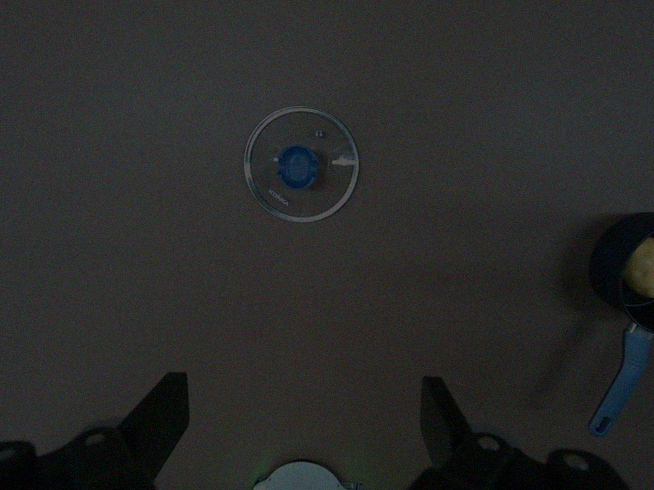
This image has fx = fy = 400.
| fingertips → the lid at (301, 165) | 41.7 cm. |
